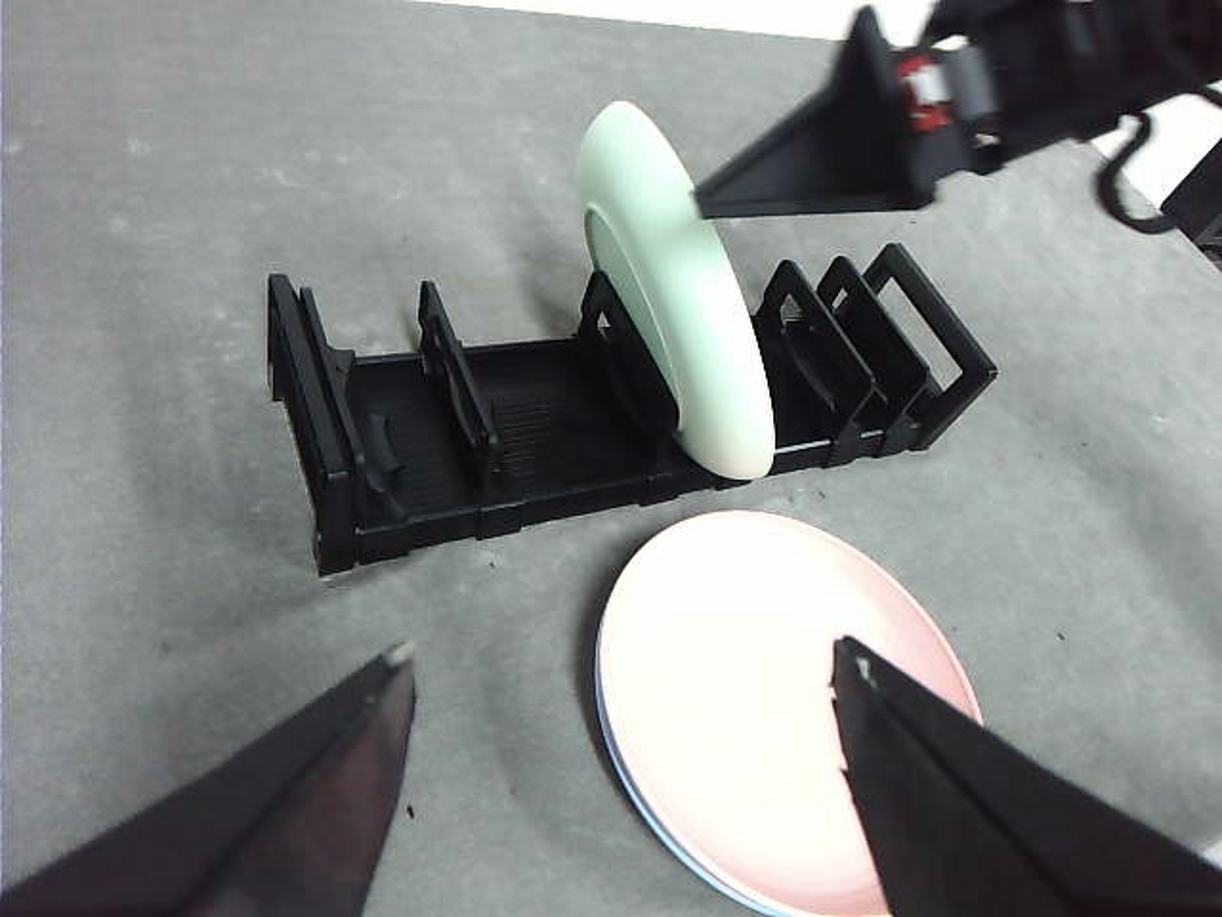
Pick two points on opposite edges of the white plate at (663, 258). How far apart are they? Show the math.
True span ≈ 17.6 cm
Edges: (594, 120), (763, 474)
Span in the image = √((763 − 594)² + (474 − 120)²) = 392 px
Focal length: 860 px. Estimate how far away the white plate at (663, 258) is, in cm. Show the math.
Distance = focal length × true span / span in the image = 860 × 17.6 / 392 = 38.6 cm
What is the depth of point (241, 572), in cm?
39.6
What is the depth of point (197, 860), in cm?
7.3
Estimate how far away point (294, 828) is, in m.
0.087
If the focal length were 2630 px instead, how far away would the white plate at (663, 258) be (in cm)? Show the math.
Distance = focal length × true span / span in the image = 2630 × 17.6 / 392 = 118.1 cm
